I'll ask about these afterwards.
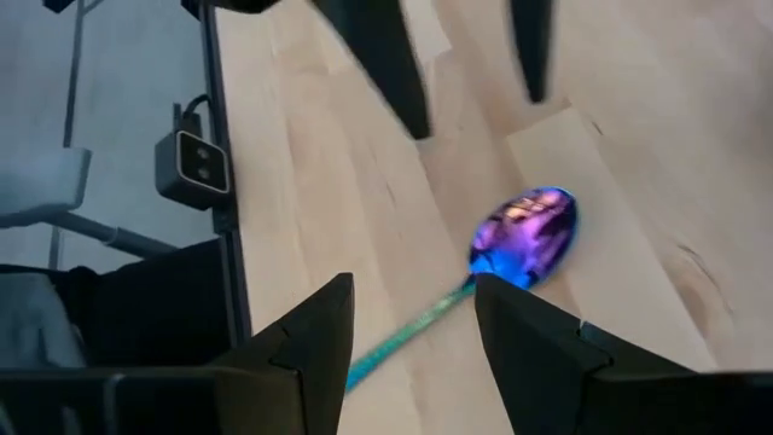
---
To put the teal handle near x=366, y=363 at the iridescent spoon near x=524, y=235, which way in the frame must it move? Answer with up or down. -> Up.
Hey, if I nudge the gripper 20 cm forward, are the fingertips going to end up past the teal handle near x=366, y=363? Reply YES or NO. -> YES.
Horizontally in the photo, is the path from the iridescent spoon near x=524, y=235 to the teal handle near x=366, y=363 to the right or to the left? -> Left.
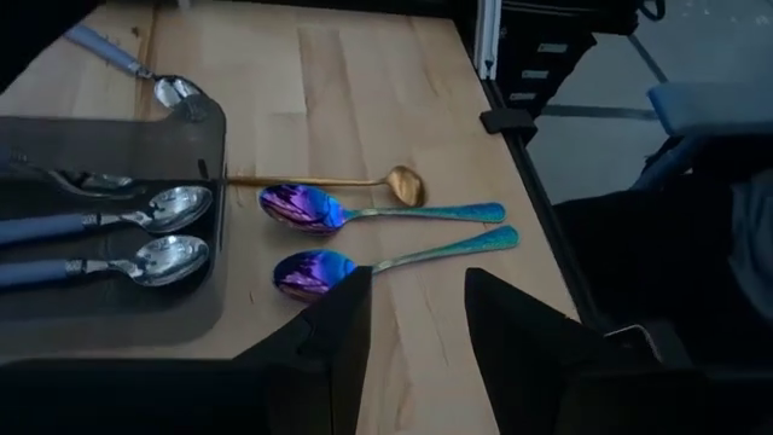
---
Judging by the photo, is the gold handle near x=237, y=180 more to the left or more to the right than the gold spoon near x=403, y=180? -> Left.
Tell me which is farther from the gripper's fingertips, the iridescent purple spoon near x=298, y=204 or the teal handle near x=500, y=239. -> The teal handle.
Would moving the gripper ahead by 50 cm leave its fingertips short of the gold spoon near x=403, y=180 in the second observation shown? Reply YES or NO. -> NO.
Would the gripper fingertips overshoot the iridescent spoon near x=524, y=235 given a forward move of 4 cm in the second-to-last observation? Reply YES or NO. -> NO.
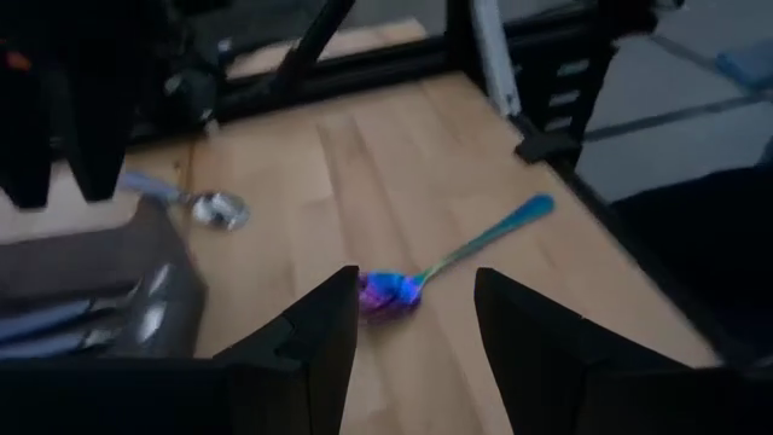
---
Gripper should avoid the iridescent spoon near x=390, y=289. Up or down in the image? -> Up.
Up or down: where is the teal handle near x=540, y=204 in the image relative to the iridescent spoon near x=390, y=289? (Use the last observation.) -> Up.
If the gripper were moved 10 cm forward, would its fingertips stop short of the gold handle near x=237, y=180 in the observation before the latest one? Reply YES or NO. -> YES.
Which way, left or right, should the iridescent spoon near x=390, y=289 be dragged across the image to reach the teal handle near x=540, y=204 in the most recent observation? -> Right.
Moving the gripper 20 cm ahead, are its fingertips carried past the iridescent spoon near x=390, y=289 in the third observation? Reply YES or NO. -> YES.
